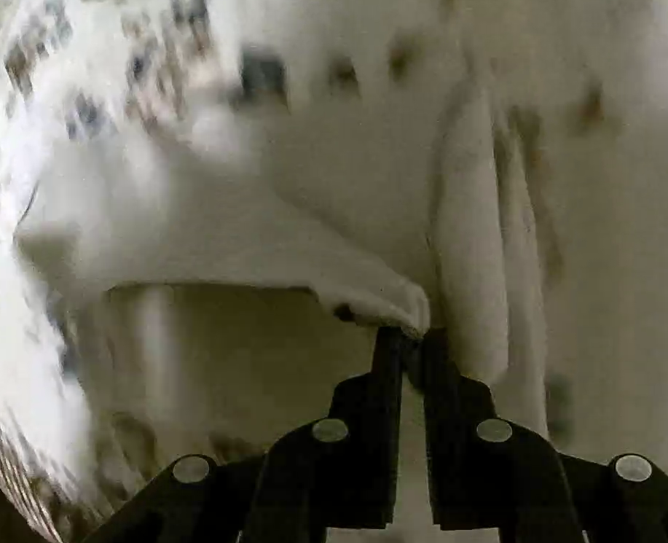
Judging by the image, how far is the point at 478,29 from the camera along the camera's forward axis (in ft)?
0.760

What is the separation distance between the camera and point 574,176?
0.679ft

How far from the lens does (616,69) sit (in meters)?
0.198

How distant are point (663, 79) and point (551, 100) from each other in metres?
0.071

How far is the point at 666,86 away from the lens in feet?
0.606

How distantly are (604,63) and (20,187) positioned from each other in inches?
23.65

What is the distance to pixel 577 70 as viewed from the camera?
8.18 inches

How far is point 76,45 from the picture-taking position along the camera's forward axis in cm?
42.4

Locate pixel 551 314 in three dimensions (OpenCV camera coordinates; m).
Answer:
(0.104, 0.023, 0.202)

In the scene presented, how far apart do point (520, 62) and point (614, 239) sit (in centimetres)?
11.4

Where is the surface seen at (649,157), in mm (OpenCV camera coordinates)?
(165, -58, 191)

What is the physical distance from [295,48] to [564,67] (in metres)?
0.177

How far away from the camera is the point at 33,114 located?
46.1 centimetres

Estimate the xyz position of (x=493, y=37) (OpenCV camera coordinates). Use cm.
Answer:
(9.1, -13.7, 22.8)

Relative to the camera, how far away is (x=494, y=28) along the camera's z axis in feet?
0.747

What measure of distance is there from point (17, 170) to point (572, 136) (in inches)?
23.64

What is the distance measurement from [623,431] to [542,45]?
21.9cm

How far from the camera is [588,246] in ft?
0.643
